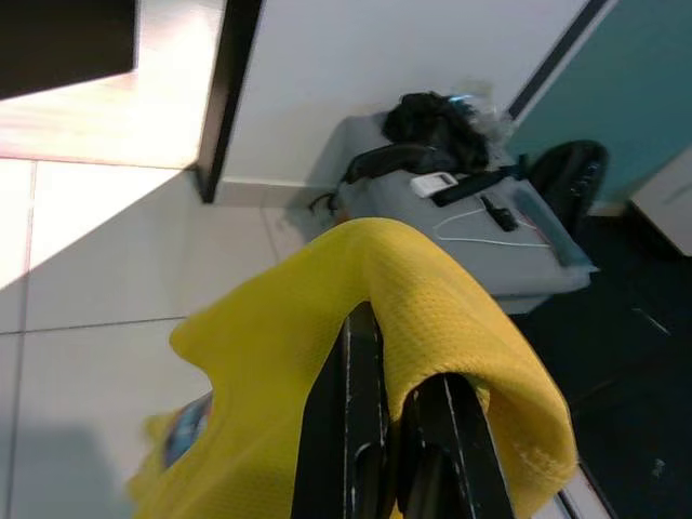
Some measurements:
The depth of point [36, 173] is 1.045 m.
Measured from the camera, point [366, 116] is 1.136 m away.
Going straight from point [322, 203] to point [366, 116] covers 0.284 m.
Of point [429, 98] and point [436, 424], the camera is closer to point [436, 424].
For point [8, 257] versus point [322, 203], closer to the camera is point [8, 257].
Point [446, 170] has a depth from the camera of 1.056 m.
